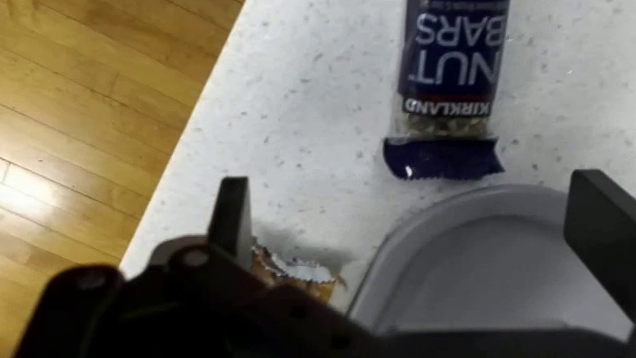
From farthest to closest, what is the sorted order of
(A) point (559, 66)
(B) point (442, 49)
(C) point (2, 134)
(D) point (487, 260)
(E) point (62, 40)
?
1. (C) point (2, 134)
2. (E) point (62, 40)
3. (D) point (487, 260)
4. (A) point (559, 66)
5. (B) point (442, 49)

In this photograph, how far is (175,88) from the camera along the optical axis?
1.137 meters

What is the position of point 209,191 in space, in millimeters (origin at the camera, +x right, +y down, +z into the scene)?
(-47, 5, 252)

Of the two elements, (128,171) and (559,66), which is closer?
(559,66)

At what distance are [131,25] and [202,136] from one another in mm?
937

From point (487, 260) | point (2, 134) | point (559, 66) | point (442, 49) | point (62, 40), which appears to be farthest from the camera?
point (2, 134)

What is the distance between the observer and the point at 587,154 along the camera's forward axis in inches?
9.50

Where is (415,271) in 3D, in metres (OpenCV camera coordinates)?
(0.043, 0.040, 0.267)

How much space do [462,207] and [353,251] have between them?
0.181ft

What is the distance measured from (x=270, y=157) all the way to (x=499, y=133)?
93 mm

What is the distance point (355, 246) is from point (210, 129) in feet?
0.269

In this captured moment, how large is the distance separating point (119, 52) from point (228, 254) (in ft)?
3.563

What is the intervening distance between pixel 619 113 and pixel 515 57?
0.048 metres

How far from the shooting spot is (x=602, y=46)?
22.0 cm

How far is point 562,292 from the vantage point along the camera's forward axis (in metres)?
0.270

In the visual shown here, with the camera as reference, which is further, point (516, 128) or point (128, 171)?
point (128, 171)

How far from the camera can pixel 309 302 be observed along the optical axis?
0.310ft

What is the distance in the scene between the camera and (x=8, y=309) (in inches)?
55.08

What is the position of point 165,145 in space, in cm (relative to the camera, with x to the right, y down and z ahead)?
(-31.3, -6.8, 119.4)

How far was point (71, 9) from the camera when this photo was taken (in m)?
1.071

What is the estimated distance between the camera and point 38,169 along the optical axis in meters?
1.229

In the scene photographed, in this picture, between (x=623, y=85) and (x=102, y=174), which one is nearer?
(x=623, y=85)

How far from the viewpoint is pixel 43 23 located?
3.559 ft
